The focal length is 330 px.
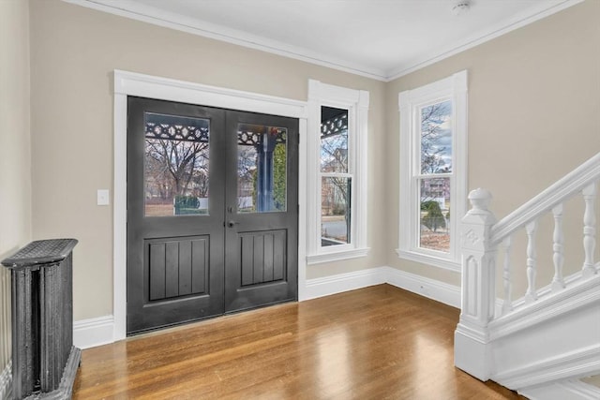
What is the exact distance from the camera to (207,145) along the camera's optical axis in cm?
318

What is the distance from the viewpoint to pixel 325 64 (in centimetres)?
385

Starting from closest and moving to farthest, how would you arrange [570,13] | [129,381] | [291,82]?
[129,381]
[570,13]
[291,82]

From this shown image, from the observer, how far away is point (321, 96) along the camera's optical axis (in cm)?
383

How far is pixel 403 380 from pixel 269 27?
3173mm

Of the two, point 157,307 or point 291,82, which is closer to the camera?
point 157,307

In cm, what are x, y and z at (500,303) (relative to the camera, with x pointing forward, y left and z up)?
(312, -189, -98)

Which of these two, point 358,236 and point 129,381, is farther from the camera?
point 358,236

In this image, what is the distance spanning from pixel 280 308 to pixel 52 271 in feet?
7.12

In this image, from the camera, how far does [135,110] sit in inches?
112

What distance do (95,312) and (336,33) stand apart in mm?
3338

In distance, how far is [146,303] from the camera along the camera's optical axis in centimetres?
292

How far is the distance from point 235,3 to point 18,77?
1.67 metres

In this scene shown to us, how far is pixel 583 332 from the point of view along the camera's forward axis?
179 centimetres

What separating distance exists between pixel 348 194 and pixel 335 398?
256 centimetres

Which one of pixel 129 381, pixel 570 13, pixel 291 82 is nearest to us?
pixel 129 381

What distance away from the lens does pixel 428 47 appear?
358cm

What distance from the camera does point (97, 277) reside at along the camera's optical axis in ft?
8.96

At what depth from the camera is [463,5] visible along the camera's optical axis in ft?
8.98

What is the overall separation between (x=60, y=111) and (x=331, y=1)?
233 centimetres

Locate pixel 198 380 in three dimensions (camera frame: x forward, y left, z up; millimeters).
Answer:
(2193, 675, -1200)

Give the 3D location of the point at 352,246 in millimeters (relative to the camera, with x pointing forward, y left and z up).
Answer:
(4164, -655, -590)
